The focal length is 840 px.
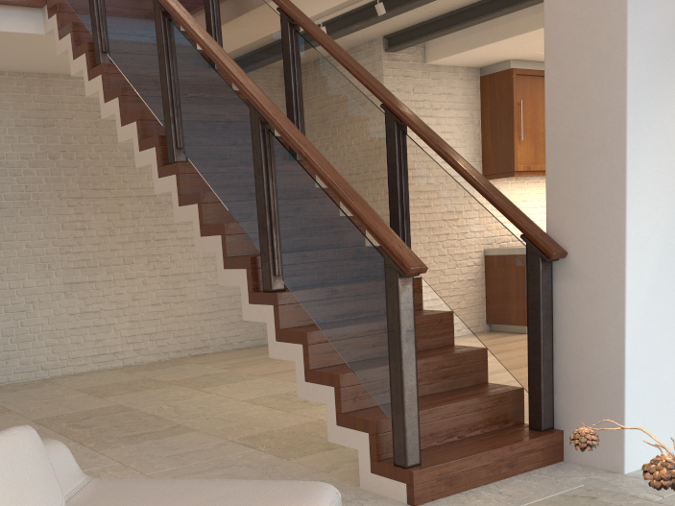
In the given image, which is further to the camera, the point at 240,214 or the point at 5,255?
the point at 5,255

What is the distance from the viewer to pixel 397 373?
11.9ft

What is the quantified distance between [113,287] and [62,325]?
65 centimetres

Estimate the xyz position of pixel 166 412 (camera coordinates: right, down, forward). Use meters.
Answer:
(-1.25, 1.15, 5.98)

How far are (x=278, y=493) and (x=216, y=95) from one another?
119 inches

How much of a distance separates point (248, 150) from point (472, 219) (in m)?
1.24

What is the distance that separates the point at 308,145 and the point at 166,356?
205 inches

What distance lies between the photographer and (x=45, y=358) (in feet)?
26.4

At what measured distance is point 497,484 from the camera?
382cm

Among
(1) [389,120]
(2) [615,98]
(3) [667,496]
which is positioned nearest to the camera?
(3) [667,496]

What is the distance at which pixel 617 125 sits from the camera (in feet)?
12.7

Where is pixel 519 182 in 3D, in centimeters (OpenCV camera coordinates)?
(204, -76, 977)

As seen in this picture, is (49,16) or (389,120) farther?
(49,16)

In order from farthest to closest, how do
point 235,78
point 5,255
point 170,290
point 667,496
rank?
1. point 170,290
2. point 5,255
3. point 235,78
4. point 667,496

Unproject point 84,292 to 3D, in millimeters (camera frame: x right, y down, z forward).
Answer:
(-2524, 384, 8296)

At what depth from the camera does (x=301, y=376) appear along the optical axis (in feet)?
13.8

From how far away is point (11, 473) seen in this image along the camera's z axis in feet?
6.62

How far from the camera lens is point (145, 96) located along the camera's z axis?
218 inches

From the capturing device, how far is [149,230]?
8744mm

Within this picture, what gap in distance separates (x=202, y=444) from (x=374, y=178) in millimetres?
1902

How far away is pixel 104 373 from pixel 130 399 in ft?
5.35

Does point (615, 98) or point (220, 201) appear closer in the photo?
point (615, 98)

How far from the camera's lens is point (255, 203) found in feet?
14.9
